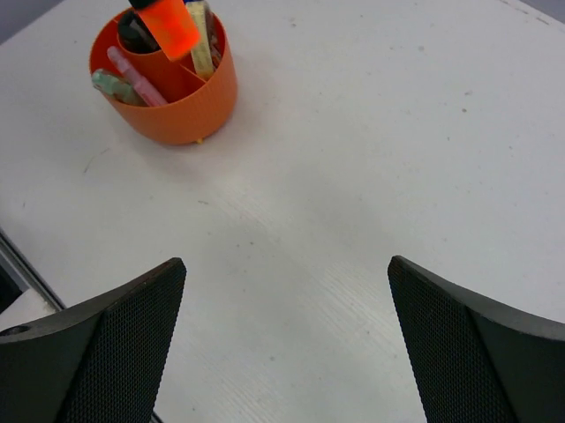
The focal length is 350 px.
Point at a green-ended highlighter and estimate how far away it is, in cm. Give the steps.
Location: (107, 83)
Edge pixels: (91, 75), (144, 101)
Size in the image = √((144 - 91)² + (101 - 75)²) = 59 px
Real size ≈ 5.6 cm
Depth = focal length · real size / size in the image = 350 · 5.6 / 59 = 33.2 cm
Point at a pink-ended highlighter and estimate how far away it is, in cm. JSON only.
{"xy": [142, 85], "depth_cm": 34.7}
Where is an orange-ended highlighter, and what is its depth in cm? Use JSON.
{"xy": [169, 22], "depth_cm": 21.2}
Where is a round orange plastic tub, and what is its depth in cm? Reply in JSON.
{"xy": [200, 105], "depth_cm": 36.3}
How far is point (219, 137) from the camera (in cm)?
43.7
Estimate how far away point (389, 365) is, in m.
0.34
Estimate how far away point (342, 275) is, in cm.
37.4
